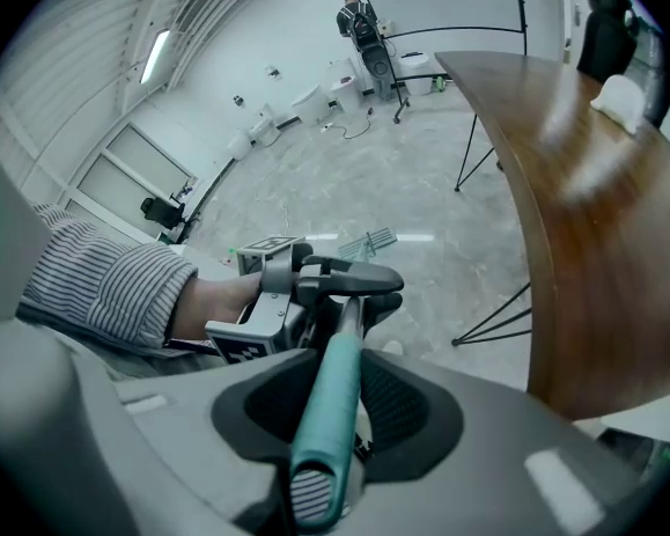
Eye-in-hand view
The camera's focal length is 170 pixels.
Which one's further back, the spot at pixel x=244, y=202 or the spot at pixel x=226, y=136?
The spot at pixel x=226, y=136

Report the point-to-point distance between the spot at pixel x=260, y=112 and the spot at pixel x=459, y=211. Report lengths in inches. Round it. Write numbers in words.
One hundred forty-nine inches

How far off is the spot at pixel x=373, y=409 from the spot at pixel x=468, y=292 (inches)? Round it. Write numbers in words.
Thirty-two inches

For this photo, is the spot at pixel x=468, y=292 or the spot at pixel x=459, y=211 closer to the camera?
The spot at pixel x=468, y=292

The spot at pixel x=373, y=409 or the spot at pixel x=260, y=112: which one is farther away from the camera?
The spot at pixel x=260, y=112

What is the distance between the camera and the spot at pixel x=444, y=270 (inches)? Round it. Write numbers in words.
Twenty-nine inches

Measure the spot at pixel x=244, y=202 to the spot at pixel x=226, y=136, straight line. Report lengths in inches. Round it. Write numbers in words.
One hundred nineteen inches

